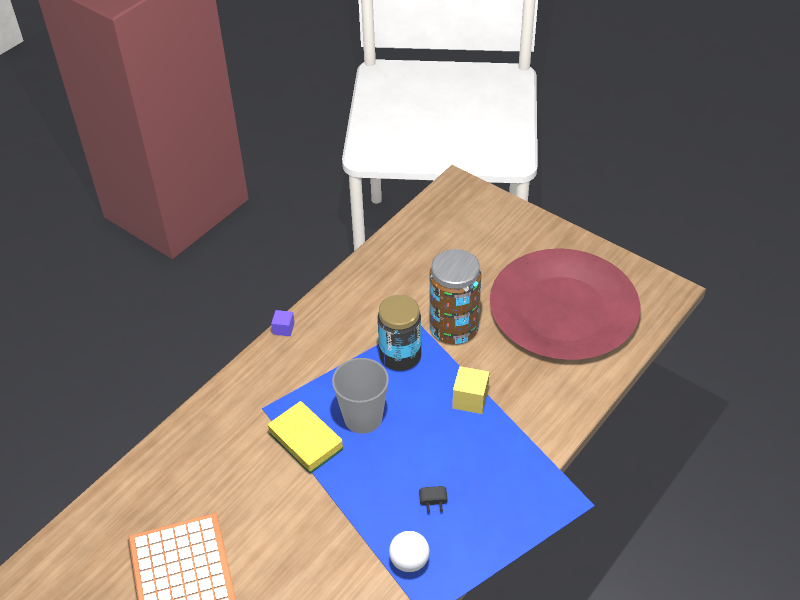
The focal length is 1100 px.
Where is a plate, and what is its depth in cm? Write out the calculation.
Position in the image: (565, 304)
Edge pixels: (490, 304), (639, 304)
Apparent size = 639 - 490 = 149 px
Actual size ≈ 25.3 cm
Distance = focal length * actual size / apparent size = 1100 * 25.3 / 149 = 186.8 cm
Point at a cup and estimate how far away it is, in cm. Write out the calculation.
Position in the image: (361, 387)
Edge pixels: (353, 359), (376, 428)
Apparent size = sqrt((376 - 353)^2 + (428 - 359)^2) = 73 px
Actual size ≈ 11.2 cm
Distance = focal length * actual size / apparent size = 1100 * 11.2 / 73 = 168.8 cm
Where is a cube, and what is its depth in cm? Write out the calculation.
Position in the image: (470, 390)
Edge pixels: (467, 410), (474, 369)
Apparent size = sqrt((474 - 467)^2 + (410 - 369)^2) = 42 px
Actual size ≈ 6.5 cm
Distance = focal length * actual size / apparent size = 1100 * 6.5 / 42 = 170.2 cm
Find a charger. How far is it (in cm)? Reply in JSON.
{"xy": [433, 496], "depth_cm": 161.3}
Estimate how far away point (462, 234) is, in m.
2.008
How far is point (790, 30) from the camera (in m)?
3.557
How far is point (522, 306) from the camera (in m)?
1.881
